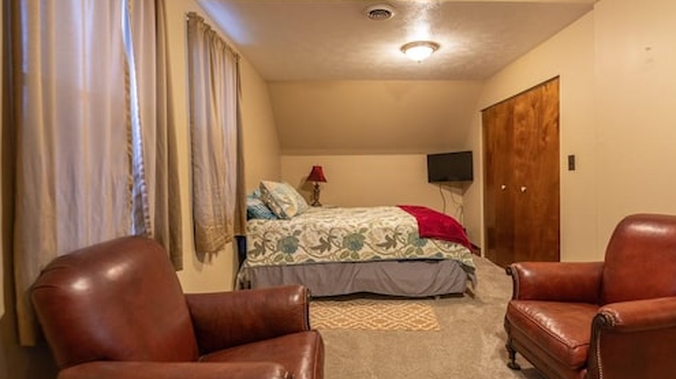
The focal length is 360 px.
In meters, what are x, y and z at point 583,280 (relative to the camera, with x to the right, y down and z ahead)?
(1.42, 0.52, 1.97)

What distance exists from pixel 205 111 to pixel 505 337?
2.60m

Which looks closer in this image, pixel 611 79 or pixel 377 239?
pixel 611 79

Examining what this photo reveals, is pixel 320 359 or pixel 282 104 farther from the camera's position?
pixel 282 104

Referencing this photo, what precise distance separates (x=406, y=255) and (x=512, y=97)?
2.15 m

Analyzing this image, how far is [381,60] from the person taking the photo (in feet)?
12.2

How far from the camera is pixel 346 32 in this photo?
2946mm

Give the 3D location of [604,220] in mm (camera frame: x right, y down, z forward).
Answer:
(1876, 215, 2384)

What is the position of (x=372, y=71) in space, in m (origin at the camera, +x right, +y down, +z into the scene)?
(0.42, -1.39, 4.13)

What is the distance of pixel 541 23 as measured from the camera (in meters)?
2.75

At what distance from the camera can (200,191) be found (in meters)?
2.36

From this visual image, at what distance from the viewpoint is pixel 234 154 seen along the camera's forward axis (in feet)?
9.94

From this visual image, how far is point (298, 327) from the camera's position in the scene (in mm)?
1655

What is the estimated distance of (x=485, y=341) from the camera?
2.40 m

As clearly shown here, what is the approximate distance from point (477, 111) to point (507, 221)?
5.47ft

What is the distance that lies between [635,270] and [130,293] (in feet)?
7.61

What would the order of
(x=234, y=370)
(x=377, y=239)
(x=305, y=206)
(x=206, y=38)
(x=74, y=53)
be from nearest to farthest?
(x=234, y=370) → (x=74, y=53) → (x=206, y=38) → (x=377, y=239) → (x=305, y=206)

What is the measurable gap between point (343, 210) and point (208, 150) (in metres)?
1.99

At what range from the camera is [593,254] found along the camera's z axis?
2.55 meters

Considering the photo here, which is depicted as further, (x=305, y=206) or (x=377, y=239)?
(x=305, y=206)

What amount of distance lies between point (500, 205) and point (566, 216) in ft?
4.04

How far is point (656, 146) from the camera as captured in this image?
75.6 inches

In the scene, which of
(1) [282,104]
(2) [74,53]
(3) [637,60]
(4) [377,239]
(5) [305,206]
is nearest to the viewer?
(2) [74,53]
